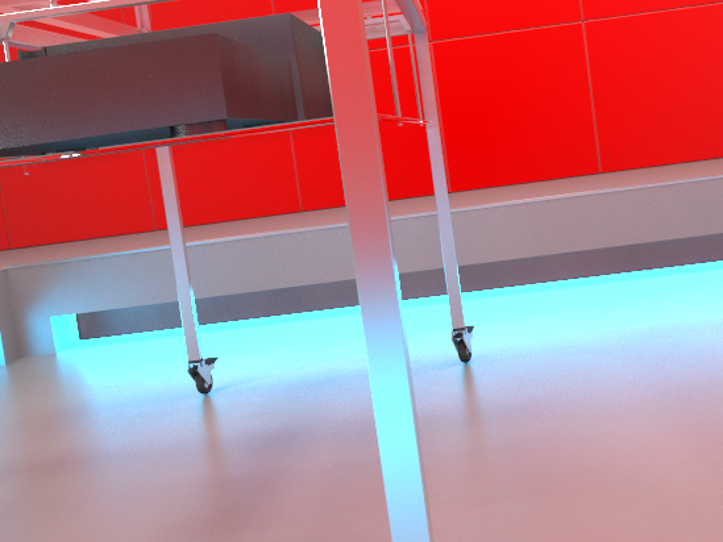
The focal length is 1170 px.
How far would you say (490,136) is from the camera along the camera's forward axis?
3818mm

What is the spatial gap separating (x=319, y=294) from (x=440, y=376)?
1152 mm

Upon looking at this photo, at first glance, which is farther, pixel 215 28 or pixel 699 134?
pixel 699 134

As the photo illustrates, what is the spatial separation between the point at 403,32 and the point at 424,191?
167 centimetres

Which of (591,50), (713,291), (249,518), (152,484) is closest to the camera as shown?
(249,518)

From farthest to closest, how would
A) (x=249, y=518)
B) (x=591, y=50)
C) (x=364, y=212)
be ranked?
(x=591, y=50) → (x=249, y=518) → (x=364, y=212)

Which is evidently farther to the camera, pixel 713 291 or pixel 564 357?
pixel 713 291

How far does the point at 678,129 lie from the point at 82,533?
2729 millimetres

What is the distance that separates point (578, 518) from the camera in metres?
1.34

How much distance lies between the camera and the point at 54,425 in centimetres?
227

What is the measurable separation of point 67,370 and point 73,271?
37 centimetres

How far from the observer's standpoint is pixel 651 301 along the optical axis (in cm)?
270

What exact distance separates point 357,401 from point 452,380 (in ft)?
0.62

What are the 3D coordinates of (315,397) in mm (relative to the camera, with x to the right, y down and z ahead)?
(-85, 235, 2181)

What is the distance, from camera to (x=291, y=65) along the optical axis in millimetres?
1522

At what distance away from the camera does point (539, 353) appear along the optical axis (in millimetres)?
2298

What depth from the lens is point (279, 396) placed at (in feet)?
7.34

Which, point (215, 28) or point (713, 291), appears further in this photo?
point (713, 291)

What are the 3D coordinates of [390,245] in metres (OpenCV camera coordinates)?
(0.02, -0.02, 0.73)

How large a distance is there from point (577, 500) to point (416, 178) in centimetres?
253

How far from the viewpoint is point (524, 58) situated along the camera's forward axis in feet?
12.4

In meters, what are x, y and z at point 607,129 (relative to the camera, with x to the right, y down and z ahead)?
(0.81, -0.46, 3.78)

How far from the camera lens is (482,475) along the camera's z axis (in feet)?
5.10
